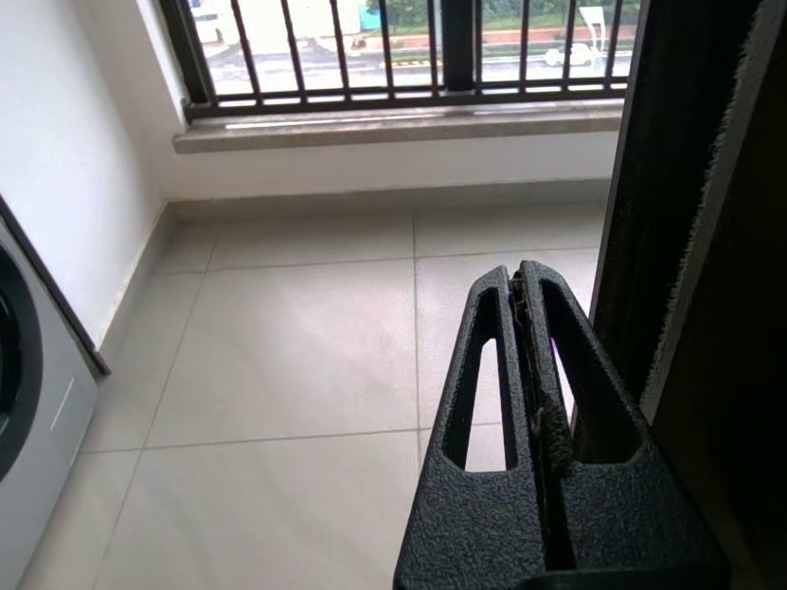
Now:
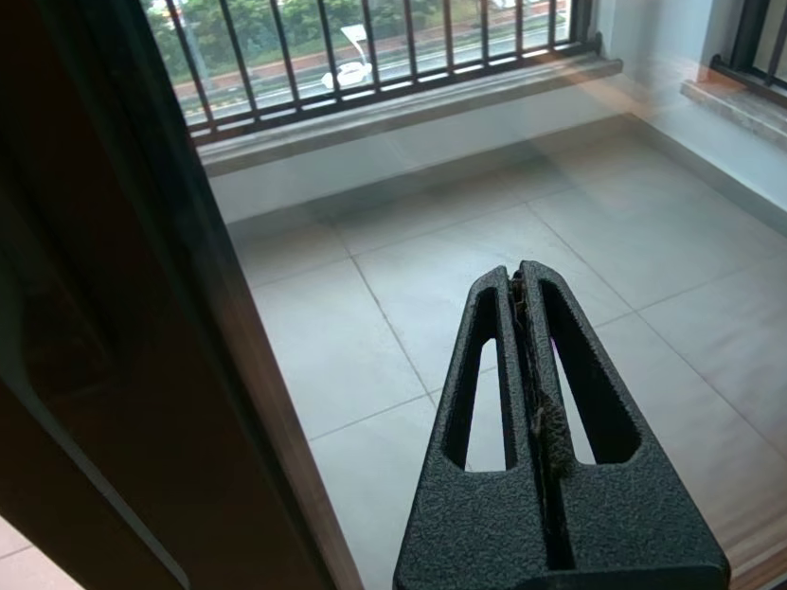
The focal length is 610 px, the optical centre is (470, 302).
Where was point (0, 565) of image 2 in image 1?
[274, 453]
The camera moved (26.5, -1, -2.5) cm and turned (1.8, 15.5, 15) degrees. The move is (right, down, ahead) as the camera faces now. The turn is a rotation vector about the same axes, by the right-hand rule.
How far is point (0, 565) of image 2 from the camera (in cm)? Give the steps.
Same point in image 1: (274, 453)
Lens distortion: too large to triangulate
Depth: about 114.9 cm
